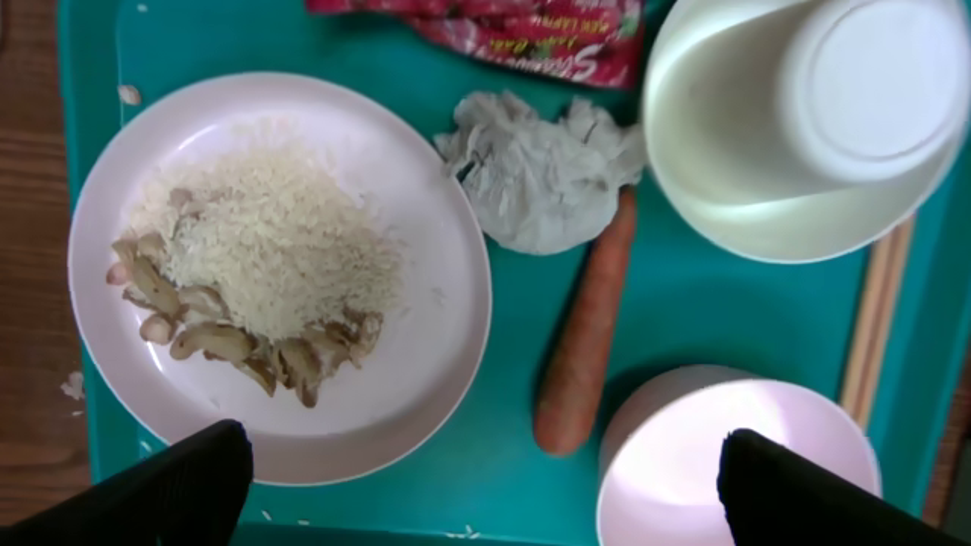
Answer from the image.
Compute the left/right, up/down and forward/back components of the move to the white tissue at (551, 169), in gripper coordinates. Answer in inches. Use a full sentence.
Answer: Go 1.0 inches to the right, 1.1 inches up and 4.3 inches forward.
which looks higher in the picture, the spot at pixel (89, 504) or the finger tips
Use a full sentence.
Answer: The finger tips are higher in the picture.
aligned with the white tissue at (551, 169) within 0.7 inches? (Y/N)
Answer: N
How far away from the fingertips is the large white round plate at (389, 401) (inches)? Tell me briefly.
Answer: The gap is 6.1 inches.
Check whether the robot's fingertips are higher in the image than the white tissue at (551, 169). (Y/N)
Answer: N.
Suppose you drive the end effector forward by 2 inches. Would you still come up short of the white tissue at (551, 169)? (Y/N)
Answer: Y
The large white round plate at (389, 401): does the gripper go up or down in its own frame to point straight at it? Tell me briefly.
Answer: You'd move down.
